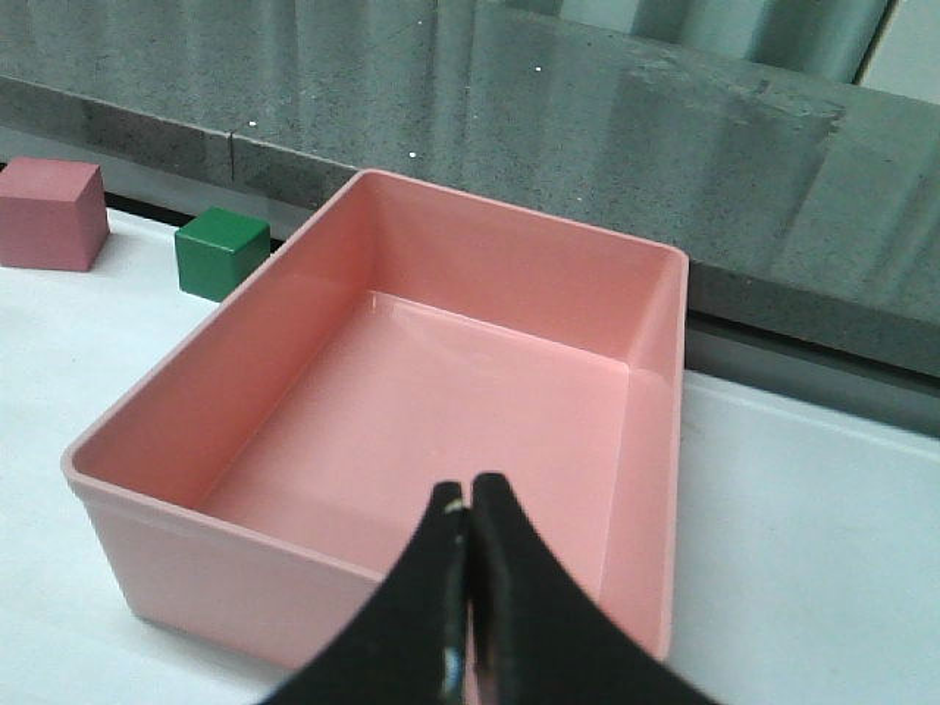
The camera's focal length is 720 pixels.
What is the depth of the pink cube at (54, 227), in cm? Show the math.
Real size ~ 8.0 cm
Edge pixels: (54, 160), (54, 268)
Apparent size = 268 - 160 = 108 px
Depth = focal length * real size / apparent size = 720 * 8.0 / 108 = 53.3 cm
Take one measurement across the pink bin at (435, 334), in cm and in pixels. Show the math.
Real size ~ 25.3 cm
Edge pixels: (111, 408), (678, 435)
Apparent size = sqrt((678 - 111)**2 + (435 - 408)**2) = 568 px
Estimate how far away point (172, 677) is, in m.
0.319
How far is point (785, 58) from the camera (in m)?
1.016
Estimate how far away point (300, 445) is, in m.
0.428
